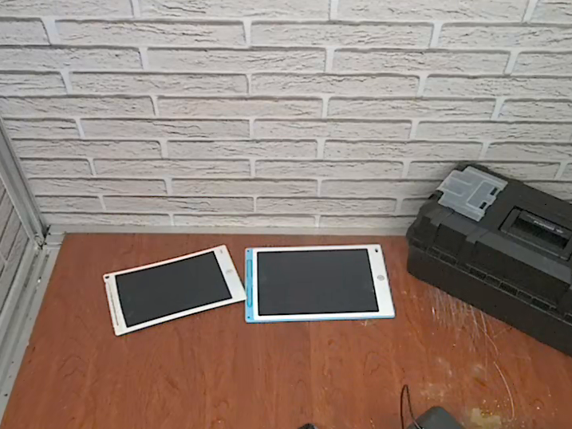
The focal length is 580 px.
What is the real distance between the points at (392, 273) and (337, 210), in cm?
18.4
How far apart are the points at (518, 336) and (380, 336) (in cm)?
25.6
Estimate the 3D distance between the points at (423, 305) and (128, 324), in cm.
56.0
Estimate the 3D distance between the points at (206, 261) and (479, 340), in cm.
55.5
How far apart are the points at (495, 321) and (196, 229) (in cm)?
64.3
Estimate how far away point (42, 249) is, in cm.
122.5
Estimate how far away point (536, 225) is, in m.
1.00
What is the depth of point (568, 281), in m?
0.94
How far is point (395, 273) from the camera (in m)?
1.16
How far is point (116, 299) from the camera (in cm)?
110.4
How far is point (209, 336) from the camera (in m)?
1.06
